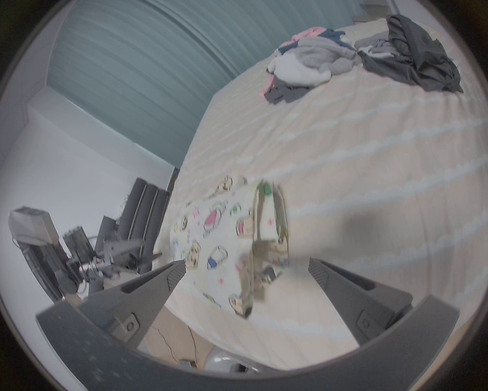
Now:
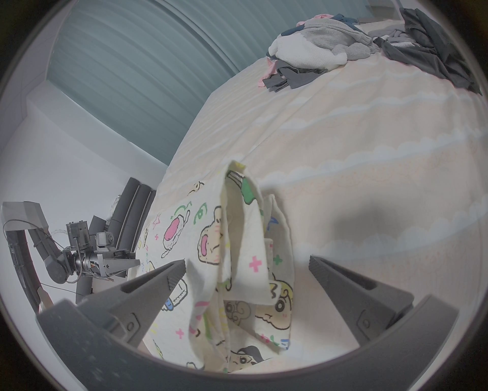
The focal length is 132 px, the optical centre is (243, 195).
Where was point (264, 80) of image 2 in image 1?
[265, 94]
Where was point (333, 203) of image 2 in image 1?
[307, 184]
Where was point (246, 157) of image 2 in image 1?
[255, 159]
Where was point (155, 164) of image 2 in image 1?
[161, 164]
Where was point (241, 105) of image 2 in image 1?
[246, 114]
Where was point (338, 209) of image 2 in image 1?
[310, 187]
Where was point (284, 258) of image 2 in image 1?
[282, 215]
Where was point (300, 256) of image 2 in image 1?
[290, 213]
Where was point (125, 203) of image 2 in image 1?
[134, 202]
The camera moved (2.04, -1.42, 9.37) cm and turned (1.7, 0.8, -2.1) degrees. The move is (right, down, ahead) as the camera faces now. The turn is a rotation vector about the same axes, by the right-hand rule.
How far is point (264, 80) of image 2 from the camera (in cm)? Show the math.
In image 1: (265, 94)
Lens distortion: too large to triangulate
Estimated depth ≈ 25.5 cm
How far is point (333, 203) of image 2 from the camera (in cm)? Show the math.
In image 1: (307, 184)
Lens distortion: too large to triangulate
Estimated depth ≈ 9.7 cm
